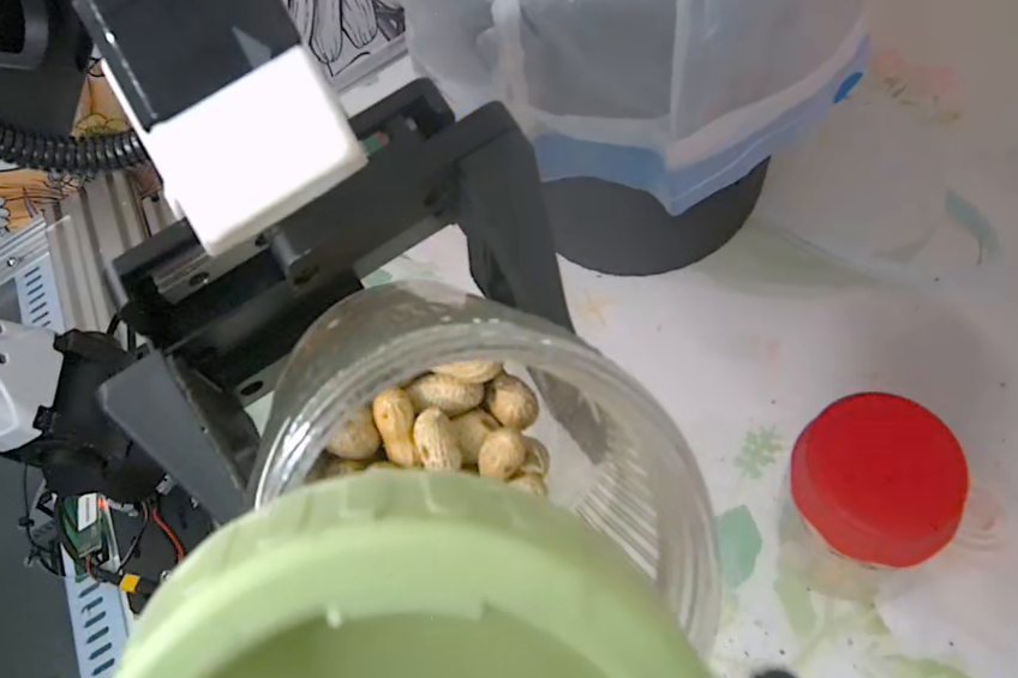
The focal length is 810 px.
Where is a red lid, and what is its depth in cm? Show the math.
Location: (875, 455)
Endpoints: (824, 538), (940, 421)
Size in the image = √((940 - 824)² + (538 - 421)²) = 165 px
Physical size ≈ 7.2 cm
Depth = focal length × physical size / size in the image = 810 × 7.2 / 165 = 35.3 cm
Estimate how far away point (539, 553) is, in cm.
7.6
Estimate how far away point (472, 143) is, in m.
0.211
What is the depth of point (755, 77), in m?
0.368
